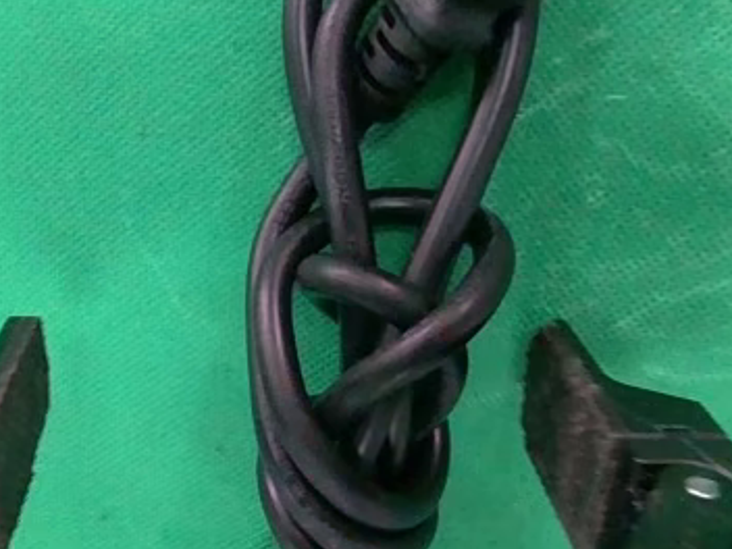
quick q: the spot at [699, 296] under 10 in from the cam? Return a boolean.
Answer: True
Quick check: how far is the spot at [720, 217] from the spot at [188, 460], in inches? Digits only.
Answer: 4.3
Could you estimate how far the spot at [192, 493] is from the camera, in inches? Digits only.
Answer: 7.3
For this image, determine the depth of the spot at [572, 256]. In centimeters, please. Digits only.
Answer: 16.8
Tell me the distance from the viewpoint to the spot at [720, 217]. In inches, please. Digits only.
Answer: 6.5
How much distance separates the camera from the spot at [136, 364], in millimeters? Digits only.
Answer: 176
